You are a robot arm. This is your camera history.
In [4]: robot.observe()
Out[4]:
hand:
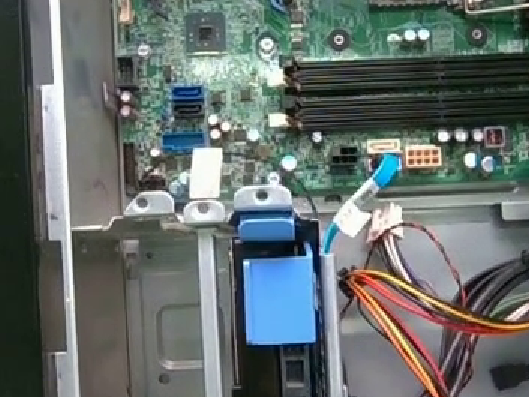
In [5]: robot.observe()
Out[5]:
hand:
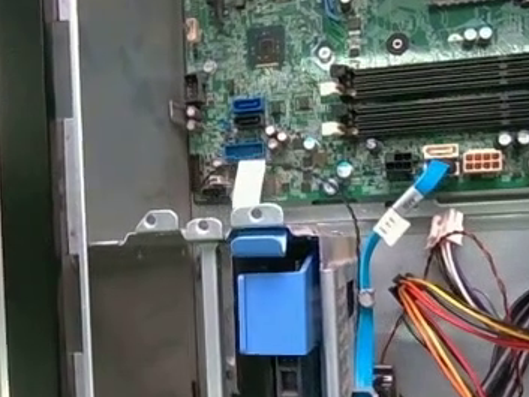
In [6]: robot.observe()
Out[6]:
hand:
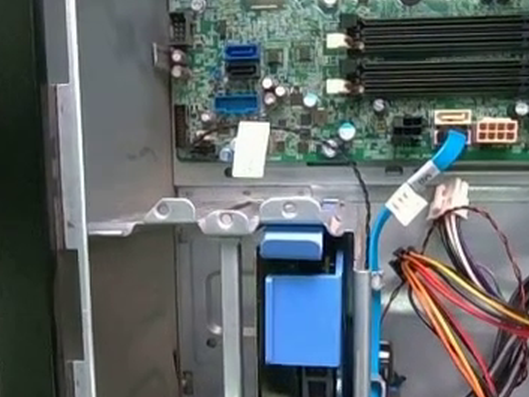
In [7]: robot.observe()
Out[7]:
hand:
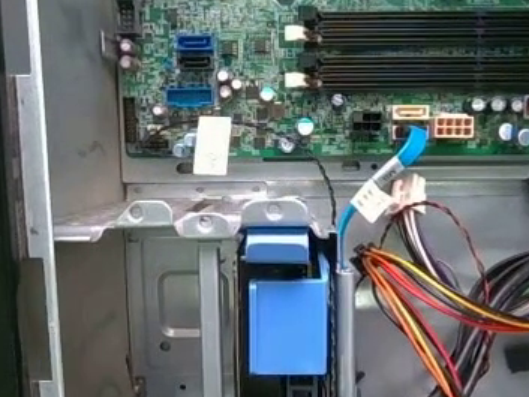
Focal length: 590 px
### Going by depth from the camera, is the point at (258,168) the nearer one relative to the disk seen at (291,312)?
no

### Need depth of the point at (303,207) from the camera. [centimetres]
15.7

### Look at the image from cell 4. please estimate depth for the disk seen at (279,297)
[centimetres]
18.2

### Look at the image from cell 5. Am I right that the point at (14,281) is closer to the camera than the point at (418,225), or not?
yes

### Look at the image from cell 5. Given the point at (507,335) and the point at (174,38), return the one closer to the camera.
point at (507,335)

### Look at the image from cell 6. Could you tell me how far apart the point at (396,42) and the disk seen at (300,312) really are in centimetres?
17.5

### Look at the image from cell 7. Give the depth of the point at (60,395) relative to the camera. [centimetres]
15.6

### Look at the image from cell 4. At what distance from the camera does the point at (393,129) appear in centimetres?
32.9

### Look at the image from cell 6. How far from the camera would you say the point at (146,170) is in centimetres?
29.1

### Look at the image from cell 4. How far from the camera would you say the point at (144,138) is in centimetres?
33.2

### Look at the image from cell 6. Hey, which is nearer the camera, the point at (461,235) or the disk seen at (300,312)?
disk seen at (300,312)

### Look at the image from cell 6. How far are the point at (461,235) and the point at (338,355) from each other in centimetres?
14.5

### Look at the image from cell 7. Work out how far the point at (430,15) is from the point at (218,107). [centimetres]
11.2

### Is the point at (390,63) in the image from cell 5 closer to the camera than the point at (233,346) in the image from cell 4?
no

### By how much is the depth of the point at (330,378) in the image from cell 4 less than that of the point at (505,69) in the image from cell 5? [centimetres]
12.0

